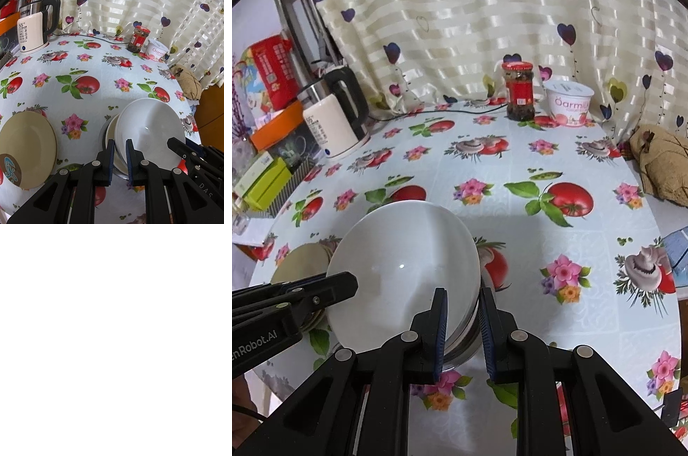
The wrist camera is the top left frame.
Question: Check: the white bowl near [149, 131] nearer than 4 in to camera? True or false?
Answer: False.

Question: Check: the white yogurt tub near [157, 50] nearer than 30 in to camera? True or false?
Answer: True.

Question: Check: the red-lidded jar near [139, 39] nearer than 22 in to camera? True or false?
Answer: True.

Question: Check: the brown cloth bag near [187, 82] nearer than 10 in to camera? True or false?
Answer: False.

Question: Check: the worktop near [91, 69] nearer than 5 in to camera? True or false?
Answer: False.

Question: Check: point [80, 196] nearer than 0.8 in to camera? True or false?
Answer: False.

